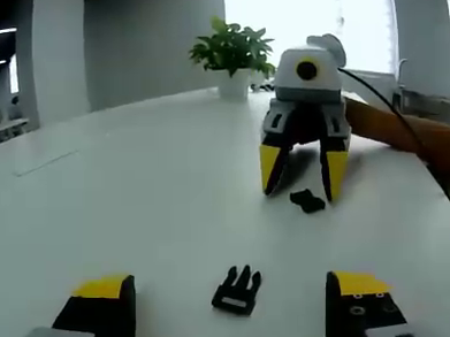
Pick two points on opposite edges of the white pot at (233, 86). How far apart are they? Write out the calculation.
True size ≈ 12.8 cm
Edges: (218, 85), (249, 85)
Size in the image = 249 − 218 = 31 px
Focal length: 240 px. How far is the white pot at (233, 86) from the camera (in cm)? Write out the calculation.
Distance = focal length × true size / size in the image = 240 × 12.8 / 31 = 99.1 cm
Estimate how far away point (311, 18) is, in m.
1.940
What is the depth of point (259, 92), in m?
1.199
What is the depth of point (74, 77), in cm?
256.8
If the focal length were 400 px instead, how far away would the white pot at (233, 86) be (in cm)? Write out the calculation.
Distance = focal length × true size / size in the image = 400 × 12.8 / 31 = 165.2 cm
